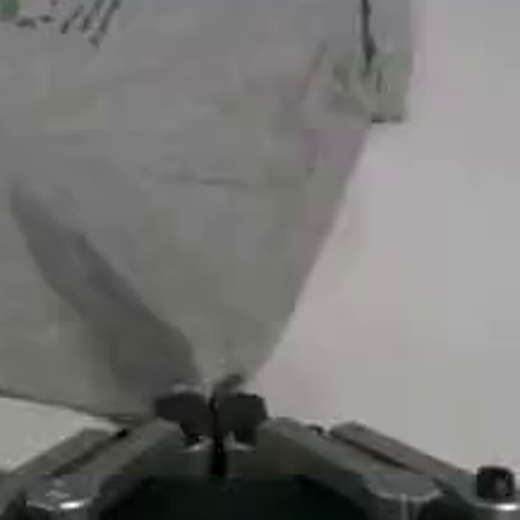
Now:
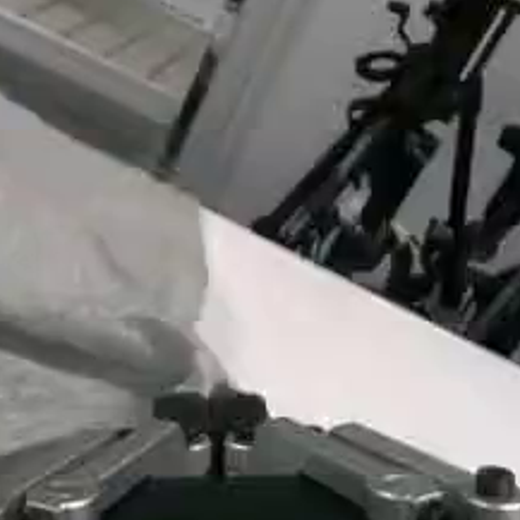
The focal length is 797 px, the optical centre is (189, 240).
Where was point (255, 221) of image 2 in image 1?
out of view
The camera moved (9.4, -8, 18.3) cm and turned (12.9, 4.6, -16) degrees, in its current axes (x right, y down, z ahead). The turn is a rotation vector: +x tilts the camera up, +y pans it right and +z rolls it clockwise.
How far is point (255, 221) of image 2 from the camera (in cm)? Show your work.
Match in image 1: out of view, so can't triangulate
Depth ≈ 138.2 cm
